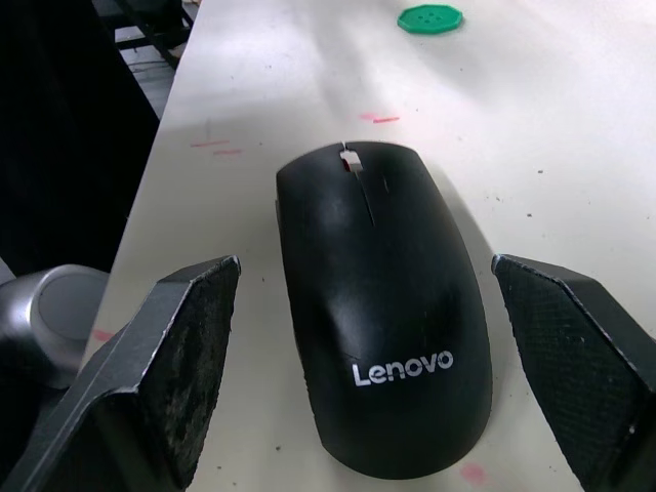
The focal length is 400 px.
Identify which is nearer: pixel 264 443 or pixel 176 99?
pixel 264 443

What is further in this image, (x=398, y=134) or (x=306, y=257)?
(x=398, y=134)

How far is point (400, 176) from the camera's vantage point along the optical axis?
0.143m

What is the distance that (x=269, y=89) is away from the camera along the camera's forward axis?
25.1 centimetres

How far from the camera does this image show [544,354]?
3.13 inches

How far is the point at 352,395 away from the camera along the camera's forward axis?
103 mm

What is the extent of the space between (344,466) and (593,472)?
6.5 centimetres

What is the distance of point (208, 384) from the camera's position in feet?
0.248

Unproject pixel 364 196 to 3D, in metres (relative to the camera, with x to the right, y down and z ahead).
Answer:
(0.012, -0.015, 0.135)

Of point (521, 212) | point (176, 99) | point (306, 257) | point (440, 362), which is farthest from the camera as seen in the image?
point (176, 99)

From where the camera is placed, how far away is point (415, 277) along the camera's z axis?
4.47 inches

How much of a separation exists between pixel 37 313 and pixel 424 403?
295 mm

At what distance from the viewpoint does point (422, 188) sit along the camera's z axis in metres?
0.143

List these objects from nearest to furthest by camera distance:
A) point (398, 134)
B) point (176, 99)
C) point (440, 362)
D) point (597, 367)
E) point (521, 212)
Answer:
1. point (597, 367)
2. point (440, 362)
3. point (521, 212)
4. point (398, 134)
5. point (176, 99)

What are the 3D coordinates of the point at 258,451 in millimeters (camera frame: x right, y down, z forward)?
(-20, 60, 114)

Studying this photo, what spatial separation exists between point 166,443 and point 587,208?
169 mm

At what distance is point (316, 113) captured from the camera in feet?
0.747

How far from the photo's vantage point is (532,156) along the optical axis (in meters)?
0.185

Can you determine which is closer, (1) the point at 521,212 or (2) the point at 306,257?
(2) the point at 306,257

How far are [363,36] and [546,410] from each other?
0.909 feet

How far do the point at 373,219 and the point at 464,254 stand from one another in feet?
0.106

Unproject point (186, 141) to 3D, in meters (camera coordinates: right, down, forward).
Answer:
(-0.079, -0.054, 0.221)

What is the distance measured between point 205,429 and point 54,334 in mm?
275
